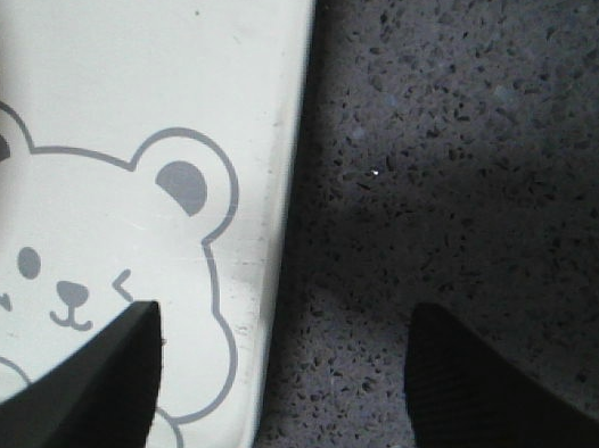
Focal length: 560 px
Prompt: What's the distance to pixel (17, 113) from the camera position? Report lengths in m. Leave out the unit.
Response: 0.178

Prompt: what is distance of pixel (328, 338) to the camera
Report lengths in m. Leave out the unit.
Response: 0.166

Prompt: Estimate, in the real 3D scene, the distance from pixel (500, 51) to pixel (541, 184). Report lengths in m. Leave out the unit.
Response: 0.034

Prompt: pixel (296, 354) further than 0.1 m from cam
Write 1 for yes and 0 for no.
Response: 1

Prompt: distance camera pixel (411, 246)
Report lengths in m. Leave out the unit.
Response: 0.153

Prompt: What's the camera's distance to pixel (541, 184)? Report lengths in m. Leave out the unit.
Response: 0.140

